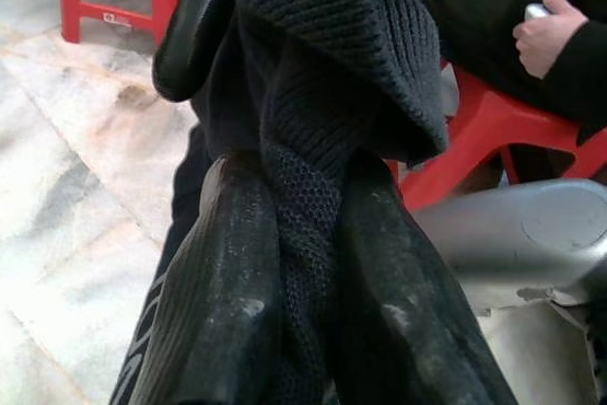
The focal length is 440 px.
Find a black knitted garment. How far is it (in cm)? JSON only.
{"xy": [338, 33], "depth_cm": 6.2}
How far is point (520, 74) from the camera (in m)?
0.65
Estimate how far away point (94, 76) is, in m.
1.19
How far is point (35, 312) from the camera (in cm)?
79.7
